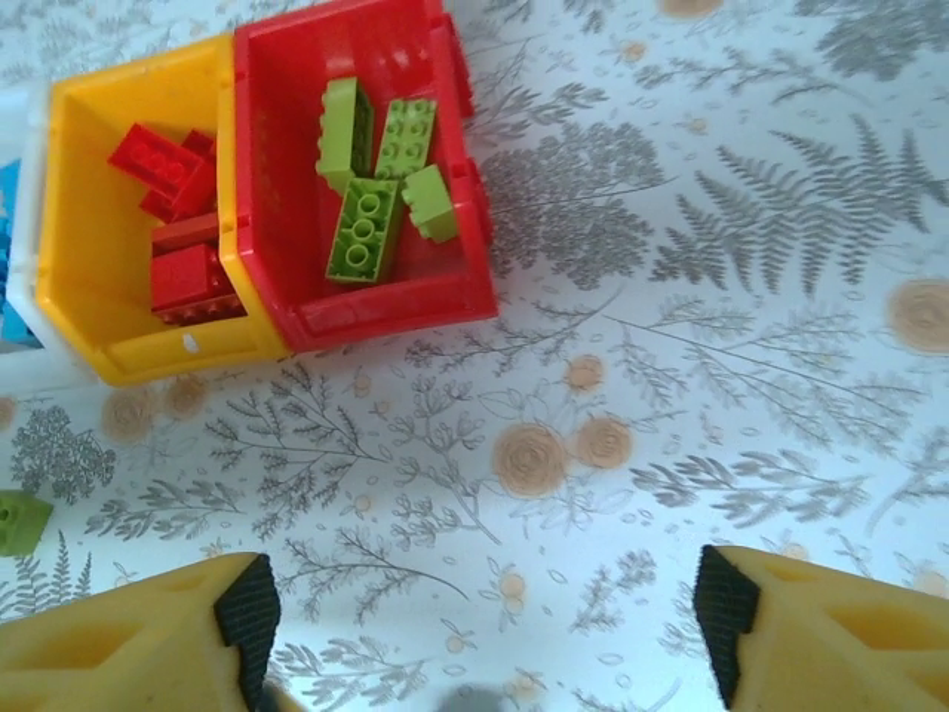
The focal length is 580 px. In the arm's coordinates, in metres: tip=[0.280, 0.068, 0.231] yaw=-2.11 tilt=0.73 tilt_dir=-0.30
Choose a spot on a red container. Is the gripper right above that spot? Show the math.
Red container: at (401, 45)
Going straight down, the gripper lands at: (571, 531)
Offset right in the picture ≈ -0.080 m
Offset up in the picture ≈ 0.275 m
Picture right, in the arm's axes = (cos(yaw), sin(yaw)) = (cos(-2.11), sin(-2.11)) = (-0.513, -0.858)
Picture up, in the arm's axes = (-sin(yaw), cos(yaw)) = (0.858, -0.513)
Move = offset right * picture right + offset up * picture up = -0.080 * (-0.513, -0.858) + 0.275 * (0.858, -0.513) = (0.277, -0.072) m
New position = tip + move = (0.280, 0.068) + (0.277, -0.072) = (0.557, -0.004) m
Distance to move = sqrt(0.277^2 + (-0.072)^2) = 0.286 m
Lined up (within 0.02 m)? 0.286 >= 0.02, so no
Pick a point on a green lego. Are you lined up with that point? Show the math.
Green lego: at (371, 215)
Going straight down, the gripper lands at: (571, 531)
Offset right in the picture ≈ -0.105 m
Offset up in the picture ≈ 0.181 m
Picture right, in the arm's axes = (cos(yaw), sin(yaw)) = (cos(-2.11), sin(-2.11)) = (-0.513, -0.858)
Picture up, in the arm's axes = (-sin(yaw), cos(yaw)) = (0.858, -0.513)
Move = offset right * picture right + offset up * picture up = -0.105 * (-0.513, -0.858) + 0.181 * (0.858, -0.513) = (0.209, -0.003) m
New position = tip + move = (0.280, 0.068) + (0.209, -0.003) = (0.489, 0.065) m
Distance to move = sqrt(0.209^2 + (-0.003)^2) = 0.209 m
Lined up (within 0.02 m)? 0.209 >= 0.02, so no
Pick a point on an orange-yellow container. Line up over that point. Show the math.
Orange-yellow container: at (94, 285)
Going straight down, the gripper lands at: (571, 531)
Offset right in the picture ≈ -0.265 m
Offset up in the picture ≈ 0.142 m
Picture right, in the arm's axes = (cos(yaw), sin(yaw)) = (cos(-2.11), sin(-2.11)) = (-0.513, -0.858)
Picture up, in the arm's axes = (-sin(yaw), cos(yaw)) = (0.858, -0.513)
Move = offset right * picture right + offset up * picture up = -0.265 * (-0.513, -0.858) + 0.142 * (0.858, -0.513) = (0.258, 0.155) m
New position = tip + move = (0.280, 0.068) + (0.258, 0.155) = (0.538, 0.223) m
Distance to move = sqrt(0.258^2 + 0.155^2) = 0.301 m
Already lined up (within 0.02 m)? 0.301 >= 0.02, so no
